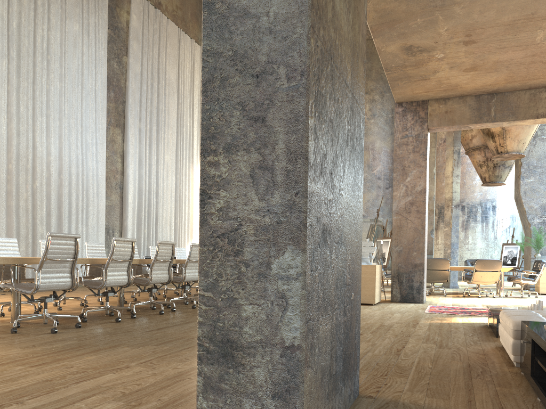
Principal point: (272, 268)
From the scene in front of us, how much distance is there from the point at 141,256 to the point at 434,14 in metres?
10.8

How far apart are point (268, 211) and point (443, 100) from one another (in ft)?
26.9

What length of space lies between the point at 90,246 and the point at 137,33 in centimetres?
902

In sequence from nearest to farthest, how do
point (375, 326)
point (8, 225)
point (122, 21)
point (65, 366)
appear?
point (65, 366), point (375, 326), point (8, 225), point (122, 21)

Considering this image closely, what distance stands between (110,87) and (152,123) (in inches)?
71.0

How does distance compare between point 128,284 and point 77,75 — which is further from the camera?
point 77,75

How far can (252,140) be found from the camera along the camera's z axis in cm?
176

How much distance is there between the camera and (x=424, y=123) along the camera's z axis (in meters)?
8.86

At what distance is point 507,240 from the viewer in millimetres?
17033

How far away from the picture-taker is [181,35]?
16113 millimetres

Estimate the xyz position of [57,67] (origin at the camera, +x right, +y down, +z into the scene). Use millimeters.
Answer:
(-5159, -4787, 11208)

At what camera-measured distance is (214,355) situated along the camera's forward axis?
6.00ft

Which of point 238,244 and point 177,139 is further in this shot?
point 177,139

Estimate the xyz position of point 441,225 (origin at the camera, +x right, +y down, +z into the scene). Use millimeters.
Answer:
(7765, -1971, 21560)

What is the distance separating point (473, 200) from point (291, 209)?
21333 mm

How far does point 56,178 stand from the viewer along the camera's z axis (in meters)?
11.3

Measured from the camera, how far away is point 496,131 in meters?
12.3

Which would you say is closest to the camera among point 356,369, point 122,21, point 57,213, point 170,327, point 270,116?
point 270,116

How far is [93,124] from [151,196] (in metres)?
2.98

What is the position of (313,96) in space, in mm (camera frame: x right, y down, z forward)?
(149, -637, 1736)

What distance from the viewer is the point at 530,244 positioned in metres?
13.3

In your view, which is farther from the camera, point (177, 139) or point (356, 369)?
point (177, 139)

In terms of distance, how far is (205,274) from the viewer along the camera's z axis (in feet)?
6.04
